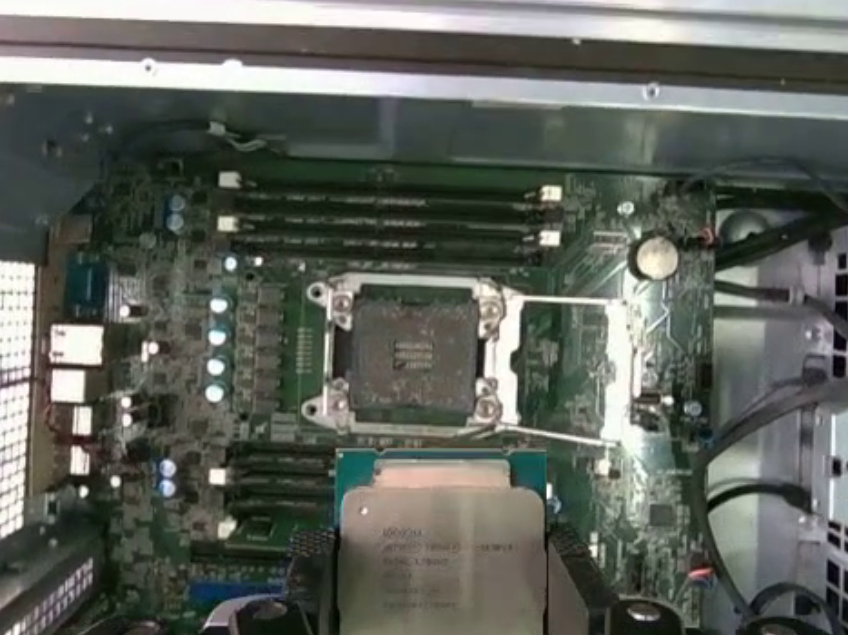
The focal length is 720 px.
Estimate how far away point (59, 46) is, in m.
0.20
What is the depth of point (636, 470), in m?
0.34
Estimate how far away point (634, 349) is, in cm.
34.1
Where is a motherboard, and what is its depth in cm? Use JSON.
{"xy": [298, 311], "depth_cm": 34.3}
